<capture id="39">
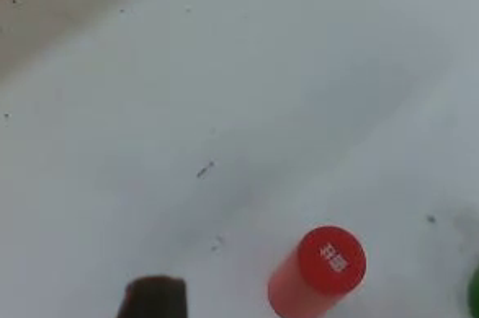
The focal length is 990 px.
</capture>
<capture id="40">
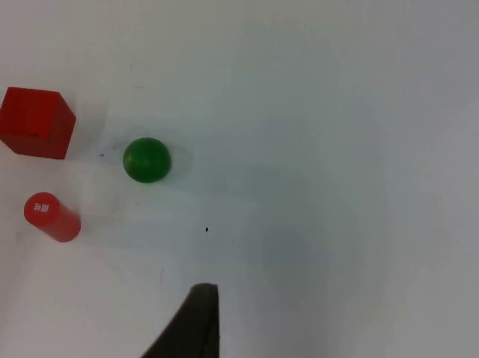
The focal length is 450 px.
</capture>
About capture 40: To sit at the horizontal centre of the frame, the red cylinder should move right.
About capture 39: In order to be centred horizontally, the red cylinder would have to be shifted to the left.
